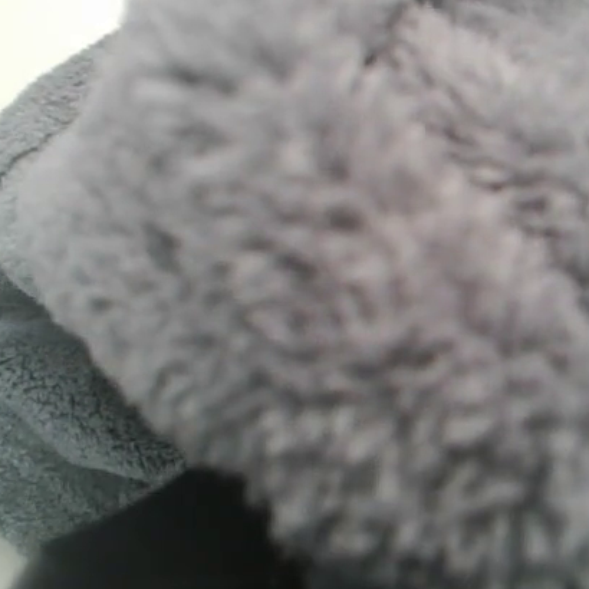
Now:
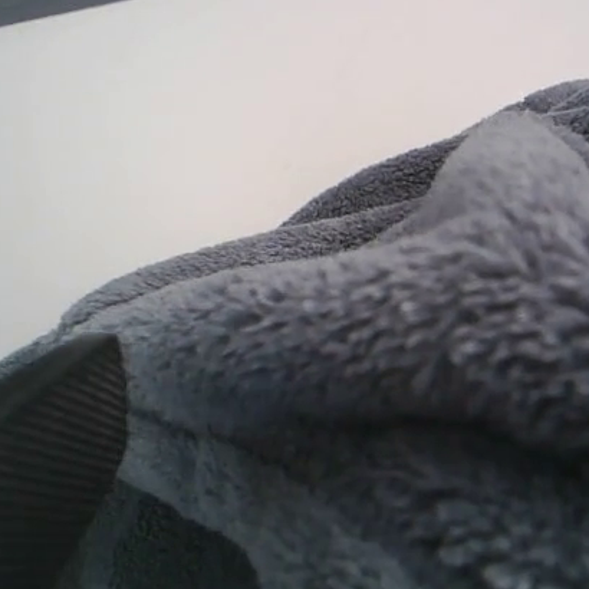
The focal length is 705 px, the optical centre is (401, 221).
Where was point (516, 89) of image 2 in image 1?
out of view
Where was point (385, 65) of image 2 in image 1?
out of view
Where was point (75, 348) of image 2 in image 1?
on the gripper
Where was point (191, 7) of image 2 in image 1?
out of view
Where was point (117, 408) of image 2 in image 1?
on the gripper
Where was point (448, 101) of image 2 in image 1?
out of view
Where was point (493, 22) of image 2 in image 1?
out of view
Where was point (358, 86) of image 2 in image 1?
out of view
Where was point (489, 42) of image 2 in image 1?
out of view
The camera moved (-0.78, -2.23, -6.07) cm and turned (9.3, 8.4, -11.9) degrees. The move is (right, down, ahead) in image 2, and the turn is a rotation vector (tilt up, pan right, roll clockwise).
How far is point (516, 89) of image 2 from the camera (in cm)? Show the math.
Match in image 1: out of view, so can't triangulate
Depth ≈ 30.4 cm
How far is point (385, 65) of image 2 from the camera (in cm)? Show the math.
Match in image 1: out of view, so can't triangulate
Depth ≈ 30.8 cm
